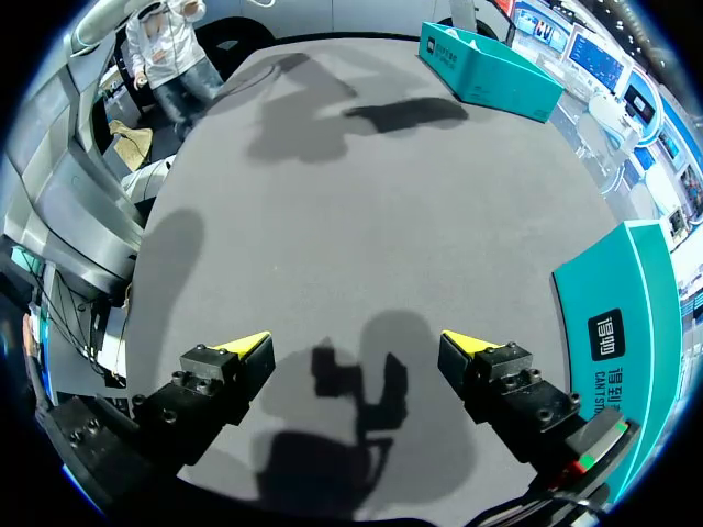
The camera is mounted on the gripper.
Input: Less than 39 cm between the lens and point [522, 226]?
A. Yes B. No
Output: A
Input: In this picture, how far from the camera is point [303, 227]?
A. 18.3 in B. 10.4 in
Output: B
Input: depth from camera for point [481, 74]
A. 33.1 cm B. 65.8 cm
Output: A
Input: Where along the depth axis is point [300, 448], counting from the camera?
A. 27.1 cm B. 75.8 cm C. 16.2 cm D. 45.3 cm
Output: C
